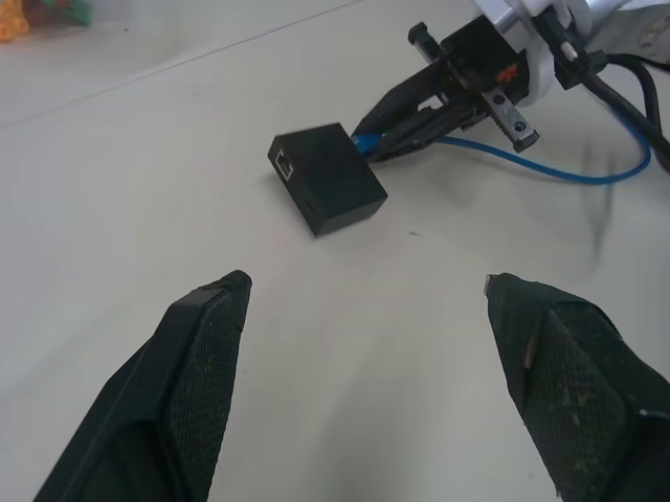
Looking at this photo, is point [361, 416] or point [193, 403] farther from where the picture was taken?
Looks like point [361, 416].

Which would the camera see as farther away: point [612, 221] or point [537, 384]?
Point [612, 221].

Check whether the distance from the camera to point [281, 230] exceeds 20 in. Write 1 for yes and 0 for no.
0

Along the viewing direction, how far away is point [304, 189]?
I'd estimate 8.7 in.

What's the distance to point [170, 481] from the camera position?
The depth is 2.4 in.

